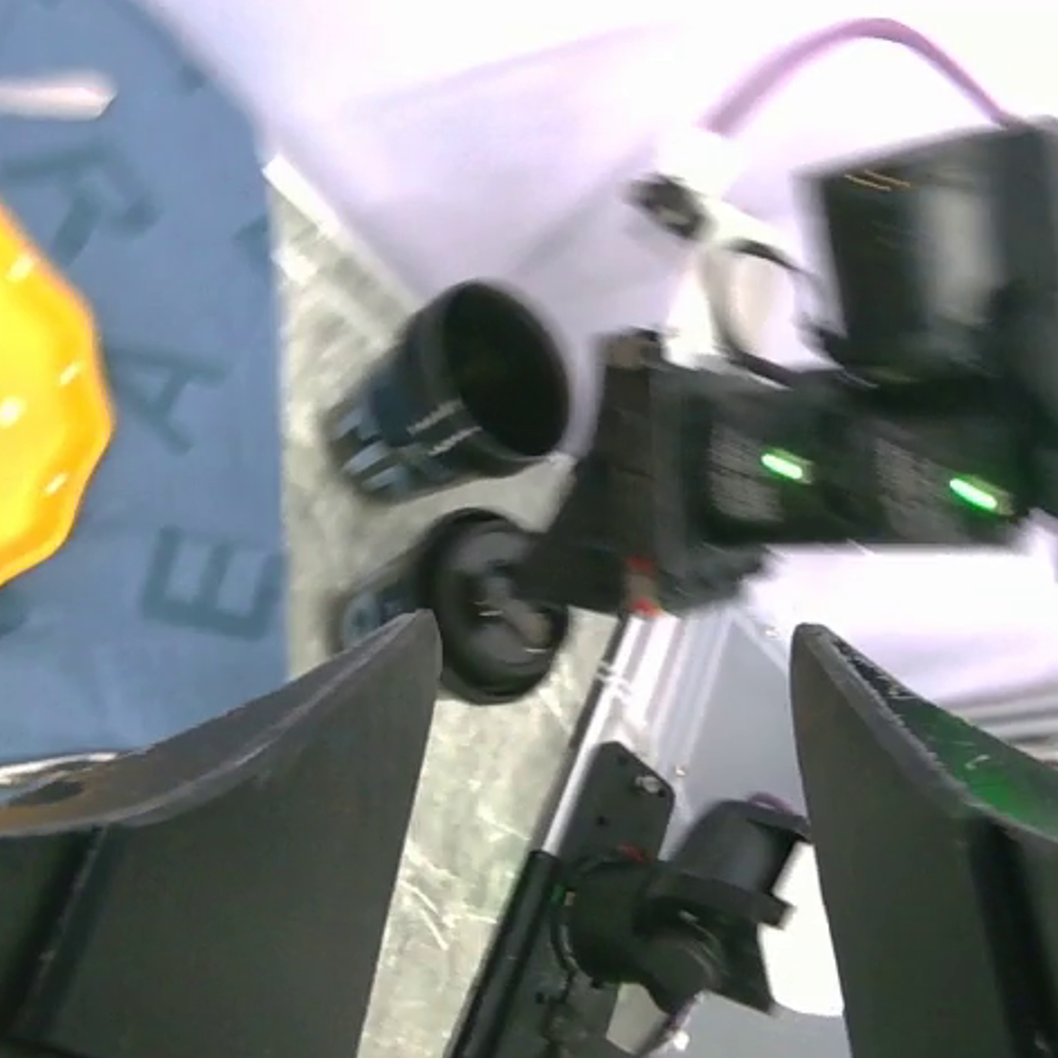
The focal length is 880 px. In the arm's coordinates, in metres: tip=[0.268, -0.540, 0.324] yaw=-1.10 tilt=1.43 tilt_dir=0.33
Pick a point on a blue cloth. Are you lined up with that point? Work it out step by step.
Blue cloth: pixel (147, 630)
Going straight down, the gripper lands at: (65, 826)
Offset right in the image ≈ 0.006 m
Offset up in the image ≈ 0.081 m
Image right, in the arm's axes = (cos(yaw), sin(yaw)) = (cos(-1.10), sin(-1.10)) = (0.454, -0.891)
Image up, in the arm's axes = (-sin(yaw), cos(yaw)) = (0.891, 0.454)
Move = offset right × image right + offset up × image up = 0.006 × (0.454, -0.891) + 0.081 × (0.891, 0.454) = (0.075, 0.031) m
New position = tip + move = (0.268, -0.540) + (0.075, 0.031) = (0.343, -0.509) m
Distance to move = √(0.075² + 0.031²) = 0.081 m
Lined up (within 0.02 m)? 0.081 ≥ 0.02, so no
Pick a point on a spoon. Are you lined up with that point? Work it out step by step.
Spoon: pixel (68, 95)
Going straight down, the gripper lands at: (65, 826)
Offset right in the image ≈ -0.097 m
Offset up in the image ≈ 0.316 m
Image right, in the arm's axes = (cos(yaw), sin(yaw)) = (cos(-1.10), sin(-1.10)) = (0.454, -0.891)
Image up, in the arm's axes = (-sin(yaw), cos(yaw)) = (0.891, 0.454)
Move = offset right × image right + offset up × image up = -0.097 × (0.454, -0.891) + 0.316 × (0.891, 0.454) = (0.238, 0.230) m
New position = tip + move = (0.268, -0.540) + (0.238, 0.230) = (0.506, -0.310) m
Distance to move = √(0.238² + 0.230²) = 0.331 m
Lined up (within 0.02 m)? 0.331 ≥ 0.02, so no
